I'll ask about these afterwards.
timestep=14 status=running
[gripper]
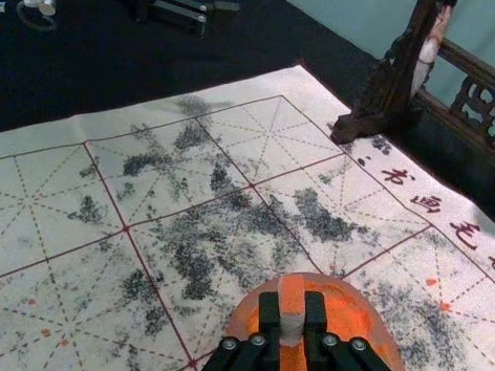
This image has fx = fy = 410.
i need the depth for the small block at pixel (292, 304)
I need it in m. Maybe 0.156 m.
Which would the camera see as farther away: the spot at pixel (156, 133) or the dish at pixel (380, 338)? It's the spot at pixel (156, 133).
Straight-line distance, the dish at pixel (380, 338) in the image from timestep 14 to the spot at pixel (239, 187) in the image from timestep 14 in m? Straight line: 0.149 m.
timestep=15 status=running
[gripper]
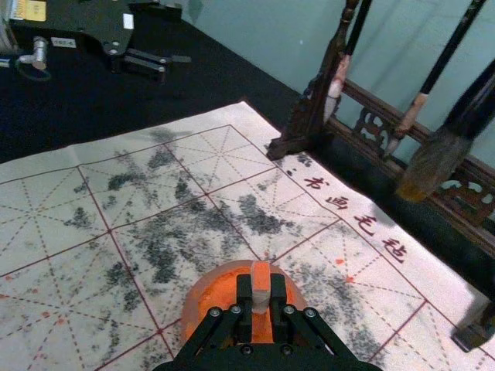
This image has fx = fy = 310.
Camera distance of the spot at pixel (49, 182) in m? 0.298 m.
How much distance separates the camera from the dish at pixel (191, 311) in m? Maybe 0.211 m.
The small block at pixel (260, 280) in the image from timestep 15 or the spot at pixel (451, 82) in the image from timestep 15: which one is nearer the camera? The closer one is the small block at pixel (260, 280) in the image from timestep 15.
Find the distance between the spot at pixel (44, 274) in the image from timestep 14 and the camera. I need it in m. Depth: 0.253 m.
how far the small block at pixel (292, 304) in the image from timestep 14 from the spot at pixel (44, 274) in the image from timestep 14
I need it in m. About 0.169 m.
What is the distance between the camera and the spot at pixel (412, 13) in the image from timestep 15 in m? Its depth is about 0.344 m.
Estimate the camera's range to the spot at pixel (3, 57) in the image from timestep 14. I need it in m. Roughly 0.411 m from the viewpoint.
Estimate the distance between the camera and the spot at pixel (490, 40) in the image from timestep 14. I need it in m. That's 0.381 m.
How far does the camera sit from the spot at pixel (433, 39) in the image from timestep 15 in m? Its depth is about 0.337 m.
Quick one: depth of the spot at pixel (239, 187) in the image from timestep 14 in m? Somewhere near 0.319 m.
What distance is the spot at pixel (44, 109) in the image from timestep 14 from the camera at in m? I'd estimate 0.363 m.
